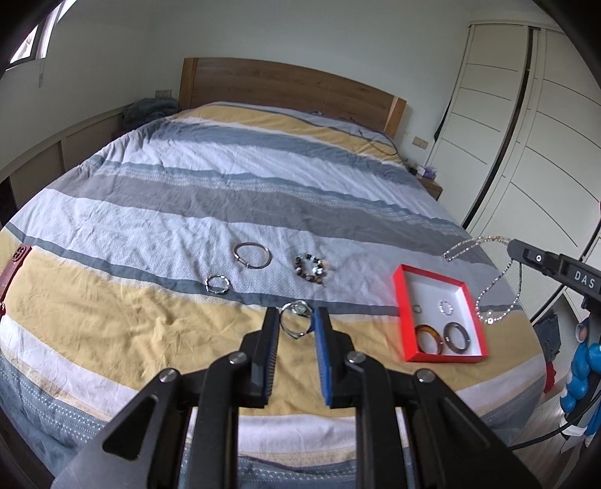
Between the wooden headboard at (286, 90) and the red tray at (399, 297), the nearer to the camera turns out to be the red tray.
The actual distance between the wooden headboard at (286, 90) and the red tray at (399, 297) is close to 170.5 cm.
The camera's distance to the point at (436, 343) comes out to 35.7 cm.
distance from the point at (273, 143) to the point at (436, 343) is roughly 102.2 cm
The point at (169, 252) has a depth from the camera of 37.2 cm.
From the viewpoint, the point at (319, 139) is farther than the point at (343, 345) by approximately 120.1 cm.
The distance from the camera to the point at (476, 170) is 129.6 cm.
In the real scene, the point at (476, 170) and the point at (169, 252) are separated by 196.0 cm, point to point.
